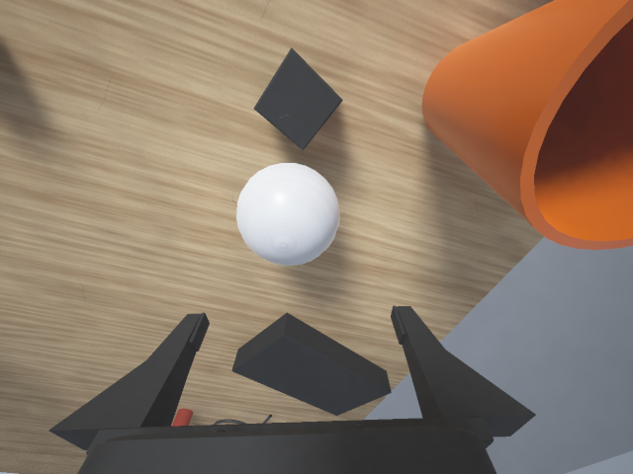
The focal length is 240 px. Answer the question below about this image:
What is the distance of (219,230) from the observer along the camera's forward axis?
0.177 m

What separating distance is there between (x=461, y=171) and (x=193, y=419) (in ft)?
1.525

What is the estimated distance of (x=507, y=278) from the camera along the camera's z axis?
1.336 metres

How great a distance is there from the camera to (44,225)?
0.176 m

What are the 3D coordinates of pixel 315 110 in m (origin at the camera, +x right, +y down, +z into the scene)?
(-0.001, -0.056, 0.108)

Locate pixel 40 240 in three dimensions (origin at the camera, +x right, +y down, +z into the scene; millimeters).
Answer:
(-208, 3, 183)

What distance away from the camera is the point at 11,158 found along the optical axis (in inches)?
5.88

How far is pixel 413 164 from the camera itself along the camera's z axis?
14.9cm

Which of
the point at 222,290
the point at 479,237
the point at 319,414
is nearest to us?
the point at 479,237

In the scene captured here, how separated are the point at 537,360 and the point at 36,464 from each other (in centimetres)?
257.4

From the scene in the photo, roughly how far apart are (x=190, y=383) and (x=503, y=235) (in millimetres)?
368

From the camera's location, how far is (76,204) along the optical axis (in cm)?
16.7

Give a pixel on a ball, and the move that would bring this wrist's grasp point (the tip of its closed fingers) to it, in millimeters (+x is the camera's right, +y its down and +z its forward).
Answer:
(288, 213), offset (-5, -46, -2)

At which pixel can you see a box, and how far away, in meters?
(311, 367), 0.234 meters

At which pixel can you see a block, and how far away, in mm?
(298,101), 106 mm

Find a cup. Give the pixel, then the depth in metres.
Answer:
(517, 107), 0.057 metres

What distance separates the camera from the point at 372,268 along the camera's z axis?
0.196 meters

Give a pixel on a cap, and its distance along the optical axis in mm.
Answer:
[183, 417], 334 mm

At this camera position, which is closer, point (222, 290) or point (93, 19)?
point (93, 19)

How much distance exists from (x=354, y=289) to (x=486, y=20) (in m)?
0.181

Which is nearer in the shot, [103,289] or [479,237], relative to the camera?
[479,237]

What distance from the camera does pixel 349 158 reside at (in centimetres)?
14.8
